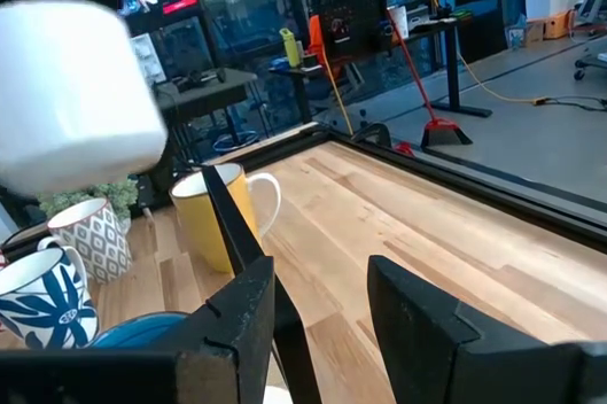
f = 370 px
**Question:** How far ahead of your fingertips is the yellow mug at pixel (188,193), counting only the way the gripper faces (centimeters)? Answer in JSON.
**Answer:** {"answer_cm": 34.2}

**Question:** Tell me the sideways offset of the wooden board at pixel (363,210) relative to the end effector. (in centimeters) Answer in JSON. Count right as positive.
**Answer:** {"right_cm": 9.3}

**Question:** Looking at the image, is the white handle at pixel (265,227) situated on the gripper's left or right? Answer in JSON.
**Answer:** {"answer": "left"}

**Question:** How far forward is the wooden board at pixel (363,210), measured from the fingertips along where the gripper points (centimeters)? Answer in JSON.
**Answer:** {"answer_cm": 40.0}

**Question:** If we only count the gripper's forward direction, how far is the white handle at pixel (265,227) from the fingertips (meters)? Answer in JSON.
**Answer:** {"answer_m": 0.362}

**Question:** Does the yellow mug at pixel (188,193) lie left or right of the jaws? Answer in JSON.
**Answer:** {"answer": "left"}

